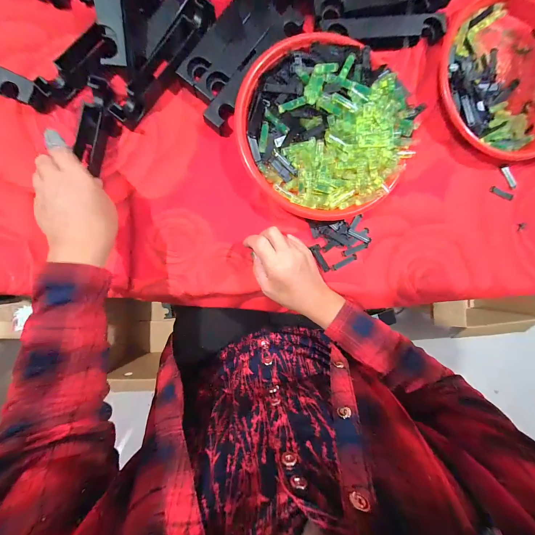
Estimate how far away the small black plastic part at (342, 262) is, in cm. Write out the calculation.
Edge pixels: (332, 268), (356, 254)
Real span ≈ 4.4 cm
Span in pixels = sqrt((356 - 332)^2 + (268 - 254)^2) = 28 px
Focal length ≈ 250 px
Distance from the camera = focal length * real span / span in pixels = 250 * 4.4 / 28 = 39.3 cm
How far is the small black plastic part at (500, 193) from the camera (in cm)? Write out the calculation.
Edge pixels: (490, 188), (513, 198)
Real span ≈ 4.3 cm
Span in pixels = sqrt((513 - 490)^2 + (198 - 188)^2) = 25 px
Distance from the camera = focal length * real span / span in pixels = 250 * 4.3 / 25 = 43.0 cm
